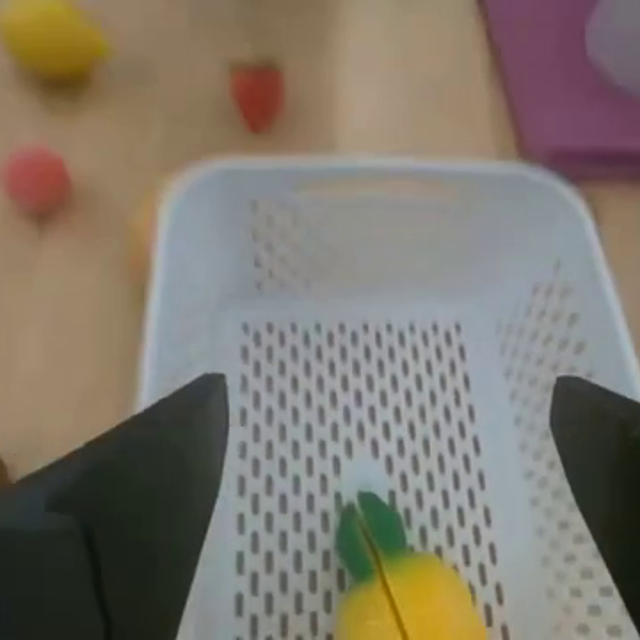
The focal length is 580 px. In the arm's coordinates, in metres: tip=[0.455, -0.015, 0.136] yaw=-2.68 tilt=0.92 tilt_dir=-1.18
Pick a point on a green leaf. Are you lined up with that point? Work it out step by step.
Green leaf: at (383, 527)
Going straight down, the gripper lands at: (322, 550)
Gap right in the picture ≈ 0.020 m
Gap up in the picture ≈ 0.005 m
Picture right, in the arm's axes = (cos(yaw), sin(yaw)) = (cos(-2.68), sin(-2.68)) = (-0.895, -0.445)
Picture up, in the arm's axes = (-sin(yaw), cos(yaw)) = (0.445, -0.895)
Move = gap right × picture right + gap up × picture up = 0.020 × (-0.895, -0.445) + 0.005 × (0.445, -0.895) = (-0.016, -0.013) m
Target = tip + move = (0.455, -0.015) + (-0.016, -0.013) = (0.439, -0.028) m
Length of the move = √((-0.016)² + (-0.013)²) = 0.021 m
Lined up (within 0.02 m)? 0.021 ≥ 0.02, so no
